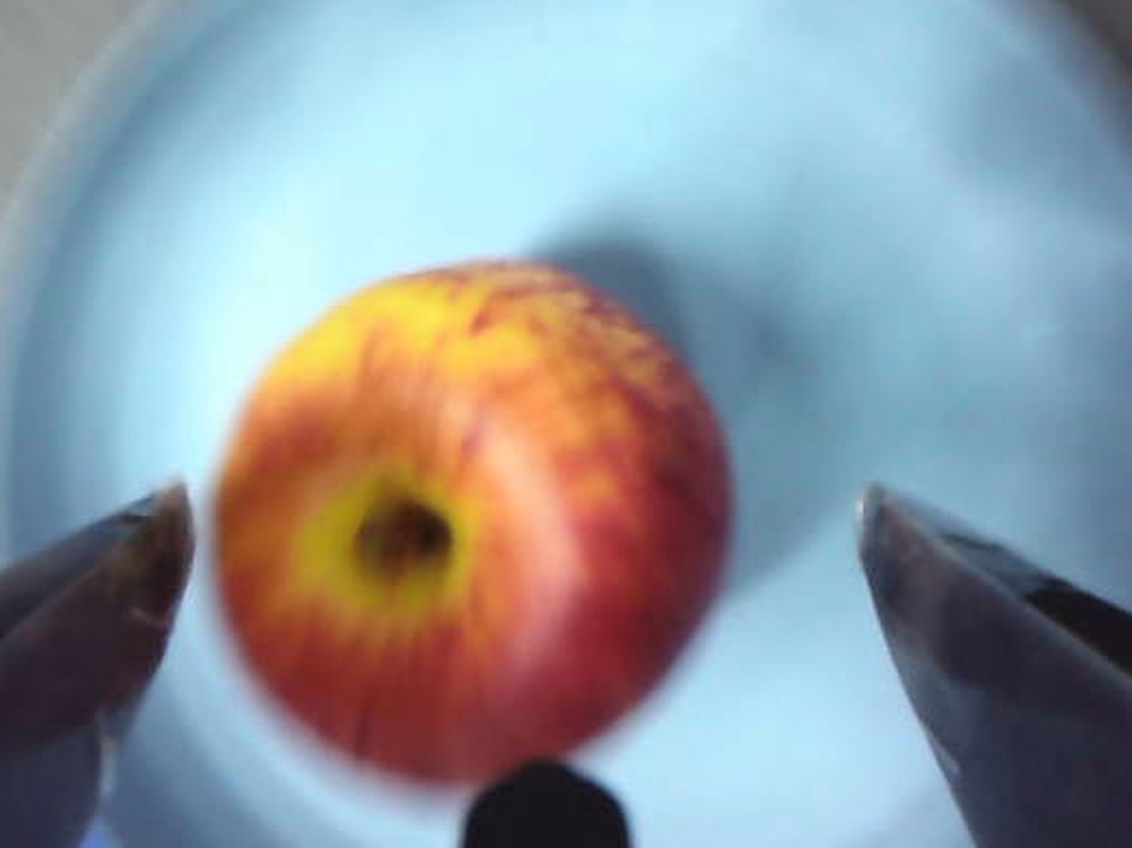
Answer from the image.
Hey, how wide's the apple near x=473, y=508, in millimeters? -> about 58 millimeters
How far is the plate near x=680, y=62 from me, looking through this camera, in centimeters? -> about 16.6 centimeters
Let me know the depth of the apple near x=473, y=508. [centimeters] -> about 10.7 centimeters
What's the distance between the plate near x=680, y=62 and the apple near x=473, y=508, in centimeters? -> about 9.3 centimeters
